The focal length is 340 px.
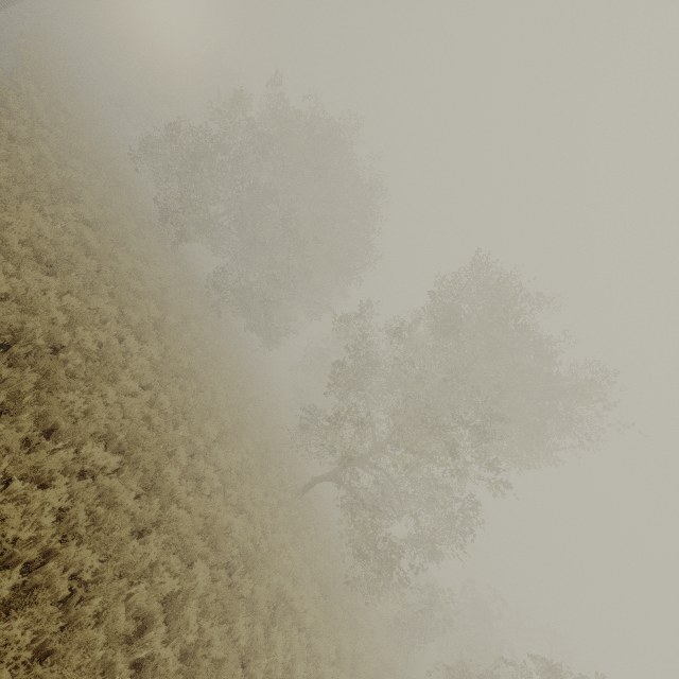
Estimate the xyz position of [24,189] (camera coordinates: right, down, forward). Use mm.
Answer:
(-8411, -4014, 9078)

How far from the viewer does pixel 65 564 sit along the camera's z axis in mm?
4555

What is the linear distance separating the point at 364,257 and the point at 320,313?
7.54 metres

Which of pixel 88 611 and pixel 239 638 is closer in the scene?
pixel 88 611

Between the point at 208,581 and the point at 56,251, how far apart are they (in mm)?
9081

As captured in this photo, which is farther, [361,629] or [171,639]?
[361,629]

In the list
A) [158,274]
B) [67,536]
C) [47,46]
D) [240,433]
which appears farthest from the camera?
[47,46]

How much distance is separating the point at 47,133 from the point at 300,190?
17960mm

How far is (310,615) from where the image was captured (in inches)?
413

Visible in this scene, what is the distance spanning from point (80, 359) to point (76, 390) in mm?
1146

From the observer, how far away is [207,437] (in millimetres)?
11336

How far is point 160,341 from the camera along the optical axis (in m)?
13.0

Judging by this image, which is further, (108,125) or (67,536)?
(108,125)

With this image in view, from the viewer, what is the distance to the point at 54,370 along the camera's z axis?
20.0 ft

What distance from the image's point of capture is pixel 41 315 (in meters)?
6.87

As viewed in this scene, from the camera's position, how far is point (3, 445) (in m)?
4.73

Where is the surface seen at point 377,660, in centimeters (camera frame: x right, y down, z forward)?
(156, 1326, 1402)

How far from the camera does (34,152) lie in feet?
38.0

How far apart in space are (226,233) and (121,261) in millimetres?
16187

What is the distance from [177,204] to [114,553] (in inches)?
937

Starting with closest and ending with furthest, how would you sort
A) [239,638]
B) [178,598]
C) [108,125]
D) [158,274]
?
[178,598] < [239,638] < [158,274] < [108,125]

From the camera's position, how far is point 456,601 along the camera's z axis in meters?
28.7

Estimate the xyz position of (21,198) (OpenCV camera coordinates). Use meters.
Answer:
(-8.50, -3.76, 9.08)
